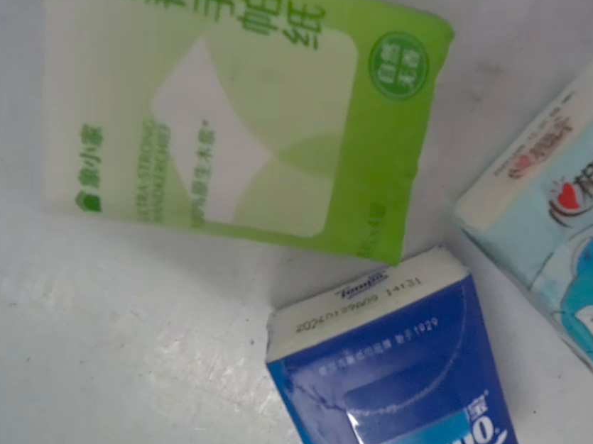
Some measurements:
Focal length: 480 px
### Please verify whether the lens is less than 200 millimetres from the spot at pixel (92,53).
yes

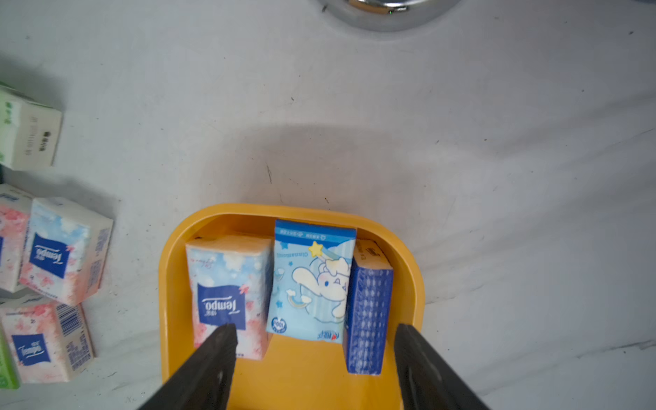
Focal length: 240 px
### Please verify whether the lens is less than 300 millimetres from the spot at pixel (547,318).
yes

